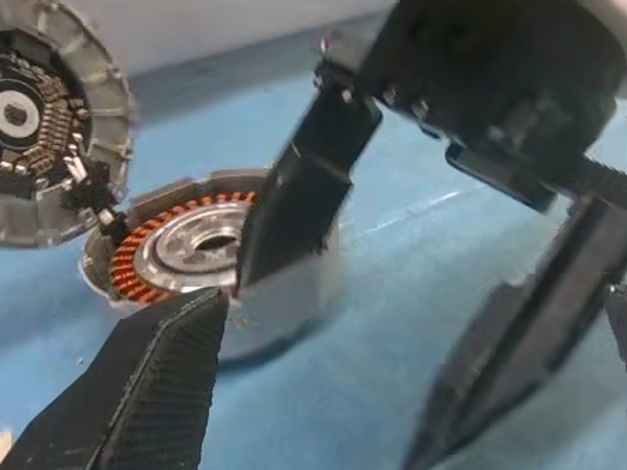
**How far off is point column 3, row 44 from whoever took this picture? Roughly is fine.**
19 cm

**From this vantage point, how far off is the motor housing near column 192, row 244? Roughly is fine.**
21 cm

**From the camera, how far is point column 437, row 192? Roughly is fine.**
28 cm

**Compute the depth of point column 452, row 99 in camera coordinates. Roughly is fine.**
13 cm

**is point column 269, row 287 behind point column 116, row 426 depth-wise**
Yes

